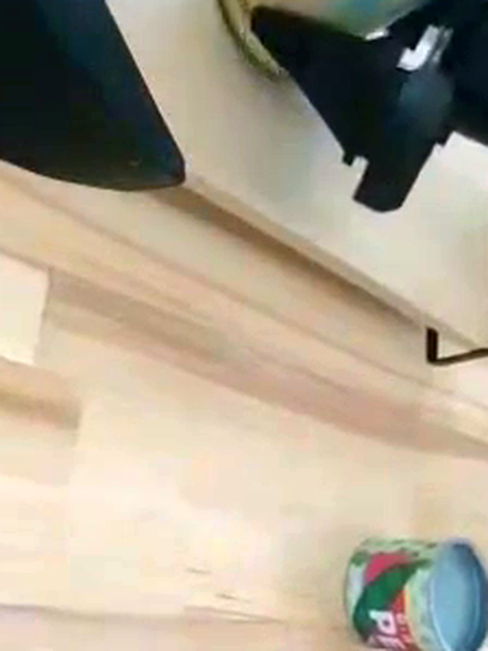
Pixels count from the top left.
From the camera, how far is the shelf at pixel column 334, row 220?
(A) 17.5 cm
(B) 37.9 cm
(B)
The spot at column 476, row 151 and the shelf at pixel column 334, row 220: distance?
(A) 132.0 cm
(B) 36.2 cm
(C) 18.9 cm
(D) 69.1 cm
(C)
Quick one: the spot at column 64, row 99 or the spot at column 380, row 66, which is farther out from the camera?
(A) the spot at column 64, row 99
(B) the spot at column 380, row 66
(B)
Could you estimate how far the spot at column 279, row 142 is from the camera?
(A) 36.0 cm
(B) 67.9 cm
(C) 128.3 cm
(A)
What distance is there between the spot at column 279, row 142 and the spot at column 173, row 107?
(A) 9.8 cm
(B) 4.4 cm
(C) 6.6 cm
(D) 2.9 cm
(C)
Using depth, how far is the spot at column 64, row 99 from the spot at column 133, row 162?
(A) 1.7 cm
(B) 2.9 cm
(A)
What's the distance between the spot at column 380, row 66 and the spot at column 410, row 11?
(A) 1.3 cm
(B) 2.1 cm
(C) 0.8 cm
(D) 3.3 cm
(D)
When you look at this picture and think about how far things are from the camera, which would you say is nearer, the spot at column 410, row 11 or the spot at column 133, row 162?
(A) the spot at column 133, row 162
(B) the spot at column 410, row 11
(A)
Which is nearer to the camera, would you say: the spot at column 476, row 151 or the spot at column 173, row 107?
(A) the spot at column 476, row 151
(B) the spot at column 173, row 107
(B)
